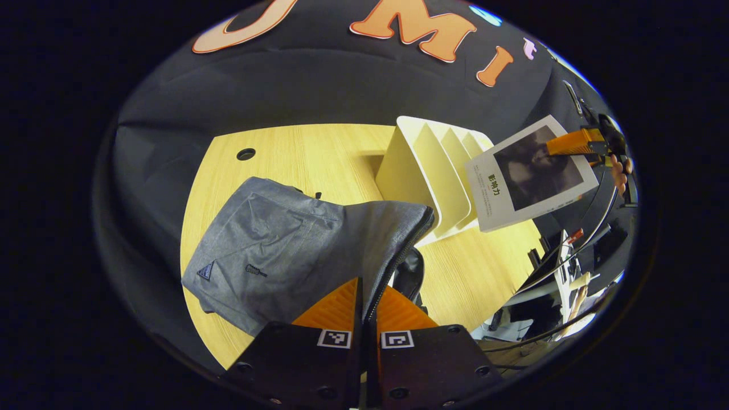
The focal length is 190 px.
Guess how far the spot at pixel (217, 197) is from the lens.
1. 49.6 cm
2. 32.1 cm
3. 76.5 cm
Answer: 2
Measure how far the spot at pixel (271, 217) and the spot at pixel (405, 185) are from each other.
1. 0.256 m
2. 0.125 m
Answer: 1
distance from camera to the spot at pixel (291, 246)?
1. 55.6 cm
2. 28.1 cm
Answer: 2
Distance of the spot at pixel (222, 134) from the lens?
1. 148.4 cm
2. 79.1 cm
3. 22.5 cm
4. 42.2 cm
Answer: 4
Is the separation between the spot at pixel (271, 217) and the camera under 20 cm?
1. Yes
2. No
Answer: 2
